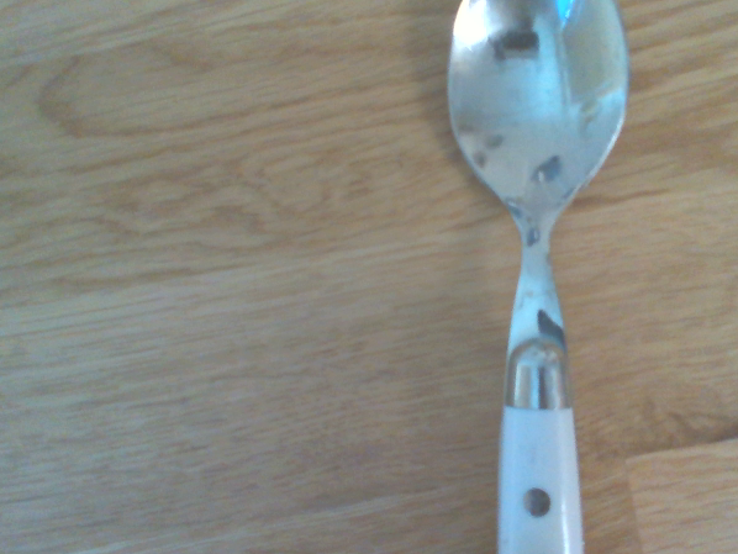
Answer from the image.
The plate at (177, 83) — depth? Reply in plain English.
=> I can't spot any plate.
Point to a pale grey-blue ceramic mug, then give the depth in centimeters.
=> I can't see the pale grey-blue ceramic mug here.
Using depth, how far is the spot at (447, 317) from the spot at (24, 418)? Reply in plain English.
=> They're about 9 cm apart.
